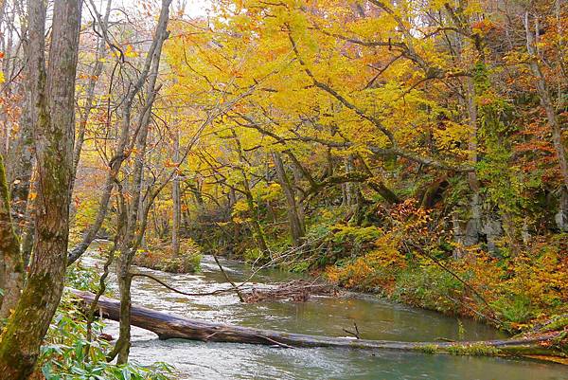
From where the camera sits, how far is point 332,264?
17.4 meters

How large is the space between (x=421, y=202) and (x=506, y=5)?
6353 mm

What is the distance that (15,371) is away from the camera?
2855 mm

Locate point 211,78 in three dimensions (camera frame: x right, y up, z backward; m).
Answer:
(-1.63, 2.52, -10.88)

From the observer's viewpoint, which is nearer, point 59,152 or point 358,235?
point 59,152

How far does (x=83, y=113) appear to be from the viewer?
18.1 feet

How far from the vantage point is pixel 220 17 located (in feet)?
30.5

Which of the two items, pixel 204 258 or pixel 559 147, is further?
pixel 204 258

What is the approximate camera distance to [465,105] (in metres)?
13.9

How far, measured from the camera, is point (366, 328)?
9633mm

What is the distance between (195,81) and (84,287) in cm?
539

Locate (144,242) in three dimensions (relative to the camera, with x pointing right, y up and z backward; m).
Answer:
(-6.89, -2.57, -23.80)

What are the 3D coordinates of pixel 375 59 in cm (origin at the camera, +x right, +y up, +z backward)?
(256, 367, -1353)

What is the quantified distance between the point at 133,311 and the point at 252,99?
6477 millimetres

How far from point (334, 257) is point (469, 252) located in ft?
20.5

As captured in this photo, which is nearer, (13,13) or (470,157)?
(13,13)

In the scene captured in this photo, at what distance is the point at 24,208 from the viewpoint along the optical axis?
4891 mm

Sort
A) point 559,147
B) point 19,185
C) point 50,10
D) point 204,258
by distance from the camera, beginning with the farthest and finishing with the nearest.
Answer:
point 204,258, point 559,147, point 50,10, point 19,185

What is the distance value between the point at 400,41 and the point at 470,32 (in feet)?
5.65

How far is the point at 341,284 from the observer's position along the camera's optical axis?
15047mm

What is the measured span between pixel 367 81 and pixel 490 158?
4.33 metres

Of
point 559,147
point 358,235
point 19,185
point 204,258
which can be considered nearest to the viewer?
point 19,185

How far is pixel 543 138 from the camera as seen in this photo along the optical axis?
41.5ft
